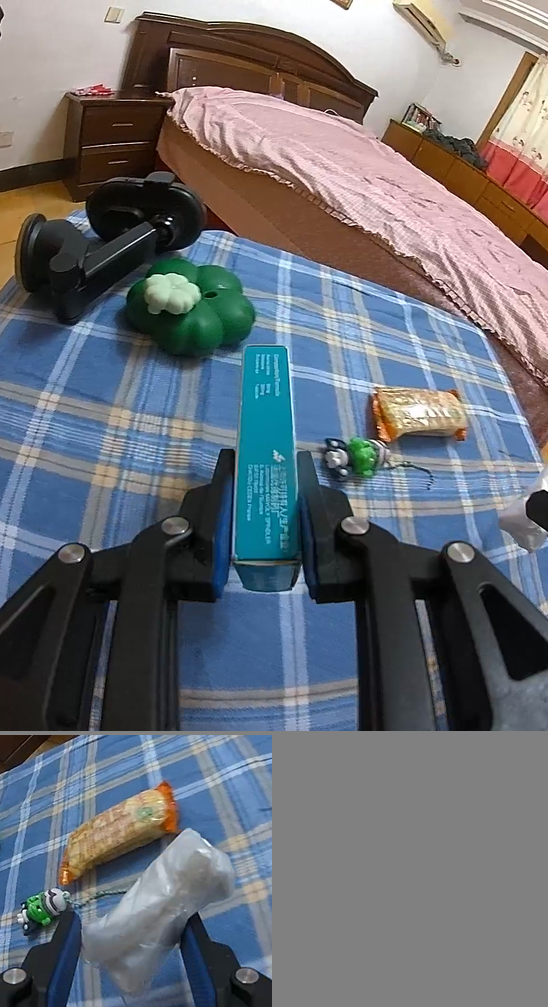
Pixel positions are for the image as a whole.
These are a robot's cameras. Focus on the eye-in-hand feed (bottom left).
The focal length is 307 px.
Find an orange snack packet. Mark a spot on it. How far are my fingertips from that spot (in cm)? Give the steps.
Where the fingertips would meet: pixel (130, 926), depth ≈ 12.9 cm
Orange snack packet: pixel (123, 829), depth ≈ 22.0 cm
Forward = object depth - fingertip depth = 22.0 - 12.9 = 9.1 cm
Right of the fingertips ≈ -0.5 cm
Down from the fingertips ≈ -4.5 cm
Total distance = √(forward² + right² + down²) = √(9.1² + (-0.5)² + (-4.5)²) = 10.2 cm
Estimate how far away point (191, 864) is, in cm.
10.3
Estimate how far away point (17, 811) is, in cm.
34.1
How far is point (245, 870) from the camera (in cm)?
18.2
